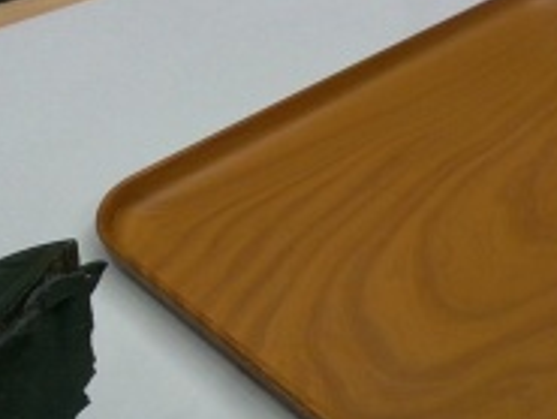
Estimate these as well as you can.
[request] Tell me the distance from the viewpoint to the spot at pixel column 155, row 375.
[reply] 21.4 centimeters
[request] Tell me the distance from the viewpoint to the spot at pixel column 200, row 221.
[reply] 27.3 centimeters
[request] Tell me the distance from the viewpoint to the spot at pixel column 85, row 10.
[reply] 47.4 centimeters
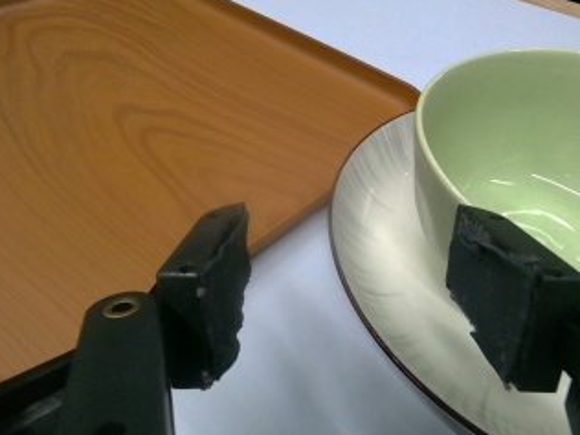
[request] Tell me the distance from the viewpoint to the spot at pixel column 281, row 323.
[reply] 15.9 centimeters
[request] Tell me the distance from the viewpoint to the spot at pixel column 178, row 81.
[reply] 28.2 centimeters
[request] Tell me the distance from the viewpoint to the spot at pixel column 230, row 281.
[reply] 8.3 centimeters
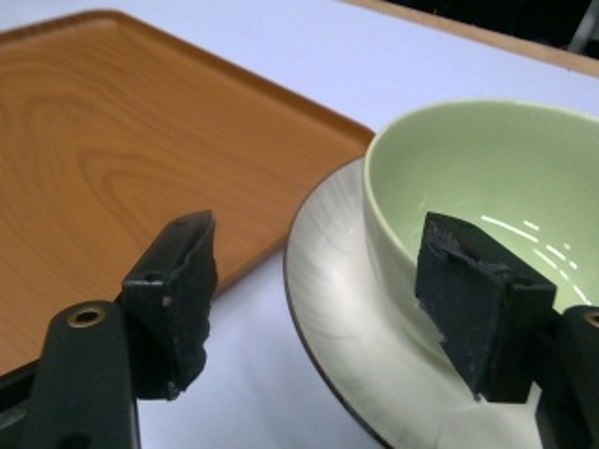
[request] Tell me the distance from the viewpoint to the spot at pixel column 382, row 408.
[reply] 14.0 centimeters
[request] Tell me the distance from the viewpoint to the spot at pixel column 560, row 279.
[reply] 18.9 centimeters
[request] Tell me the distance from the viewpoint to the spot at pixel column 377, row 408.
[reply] 13.9 centimeters
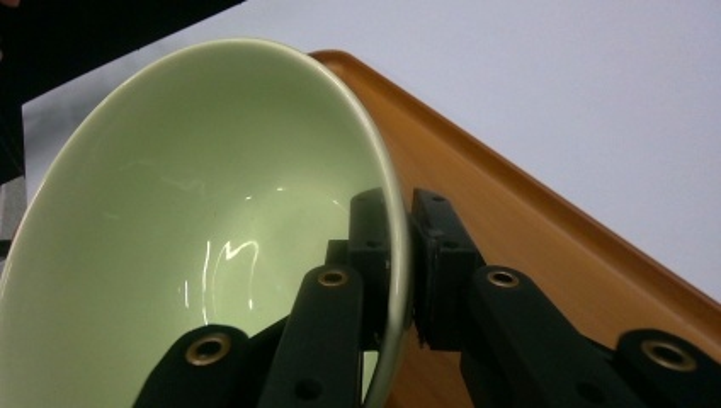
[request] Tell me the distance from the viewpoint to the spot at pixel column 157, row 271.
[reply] 16.5 centimeters
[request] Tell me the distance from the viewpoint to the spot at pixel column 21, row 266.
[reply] 12.1 centimeters
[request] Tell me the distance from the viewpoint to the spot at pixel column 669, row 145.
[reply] 20.2 centimeters
